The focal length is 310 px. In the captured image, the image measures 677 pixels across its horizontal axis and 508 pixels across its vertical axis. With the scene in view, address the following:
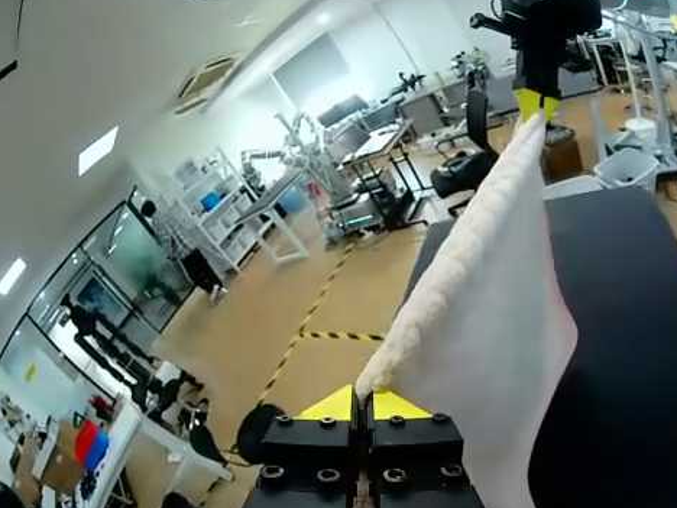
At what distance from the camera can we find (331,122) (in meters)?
5.515

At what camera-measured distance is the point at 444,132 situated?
3.378 meters

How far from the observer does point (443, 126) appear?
3705mm

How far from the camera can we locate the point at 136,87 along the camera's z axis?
214.8cm

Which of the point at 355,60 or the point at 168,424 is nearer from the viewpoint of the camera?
the point at 168,424

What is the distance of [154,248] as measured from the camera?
4.745 metres

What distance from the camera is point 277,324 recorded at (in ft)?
8.678

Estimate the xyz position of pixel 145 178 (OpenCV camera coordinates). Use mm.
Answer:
(-2825, -1129, 3740)

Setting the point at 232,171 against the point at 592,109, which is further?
the point at 232,171

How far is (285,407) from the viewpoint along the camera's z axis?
1.785m

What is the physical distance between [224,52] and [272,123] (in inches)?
95.91

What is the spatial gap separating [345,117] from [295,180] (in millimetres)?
2664

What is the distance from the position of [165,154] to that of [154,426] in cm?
395.7

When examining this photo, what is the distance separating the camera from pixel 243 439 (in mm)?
1225

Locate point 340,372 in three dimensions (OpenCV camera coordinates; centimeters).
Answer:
(0.7, 72.2, 177.0)

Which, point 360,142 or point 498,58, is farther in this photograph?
point 498,58

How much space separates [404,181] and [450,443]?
3107 millimetres
